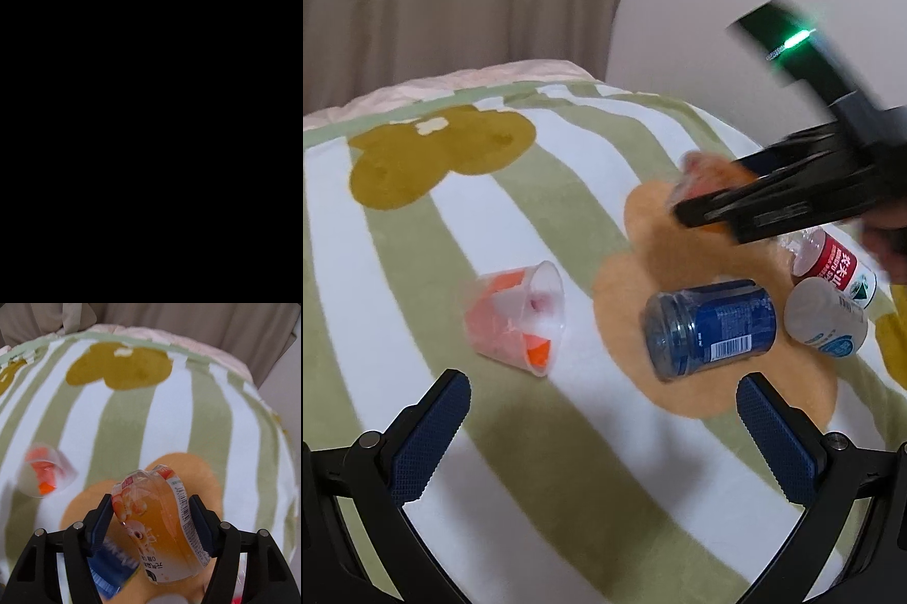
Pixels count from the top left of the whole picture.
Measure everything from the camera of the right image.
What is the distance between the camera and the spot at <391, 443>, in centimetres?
6.3 cm from the camera.
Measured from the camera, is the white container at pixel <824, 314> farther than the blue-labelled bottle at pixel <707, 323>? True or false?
true
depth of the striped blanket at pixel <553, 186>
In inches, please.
I'd say 12.5 in.
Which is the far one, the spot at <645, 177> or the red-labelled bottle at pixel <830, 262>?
I think the spot at <645, 177>.
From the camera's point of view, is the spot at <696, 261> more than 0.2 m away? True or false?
true
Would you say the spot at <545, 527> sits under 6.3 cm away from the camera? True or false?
false
